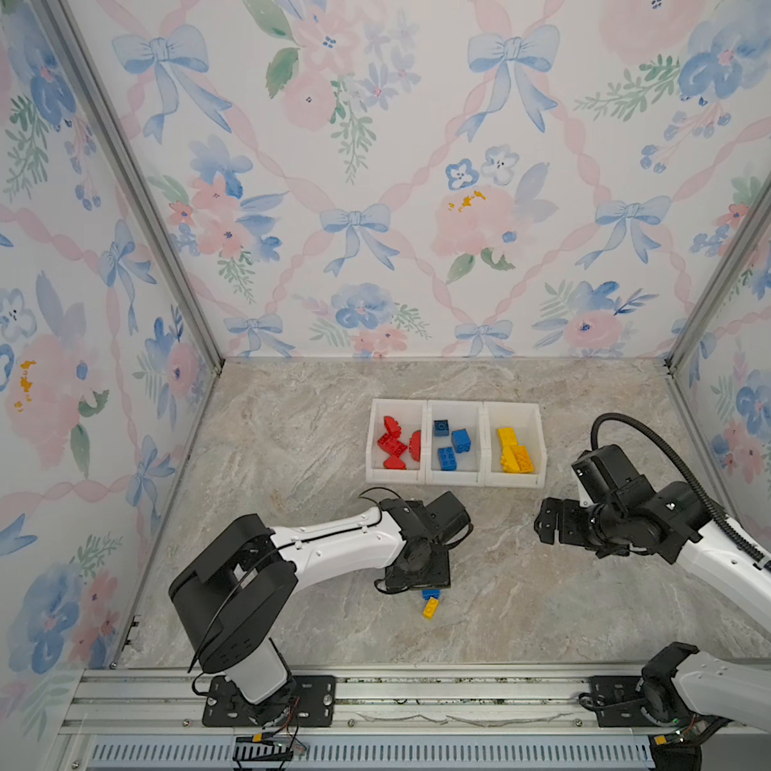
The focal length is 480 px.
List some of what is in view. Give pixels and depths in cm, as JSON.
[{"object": "yellow long lego brick", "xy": [509, 466], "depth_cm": 100.4}, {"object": "small red lego brick", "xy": [395, 462], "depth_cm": 103.5}, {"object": "yellow curved lego brick", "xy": [525, 466], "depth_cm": 101.1}, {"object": "yellow lego brick", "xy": [509, 438], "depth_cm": 106.0}, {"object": "long red lego brick", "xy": [390, 441], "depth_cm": 105.1}, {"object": "blue lego brick", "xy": [448, 462], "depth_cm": 101.8}]
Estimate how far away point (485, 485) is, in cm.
97.3
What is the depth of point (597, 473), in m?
0.613
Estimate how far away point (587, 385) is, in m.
1.193
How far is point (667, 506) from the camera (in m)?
0.536
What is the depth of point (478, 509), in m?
0.971
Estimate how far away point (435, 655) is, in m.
0.804
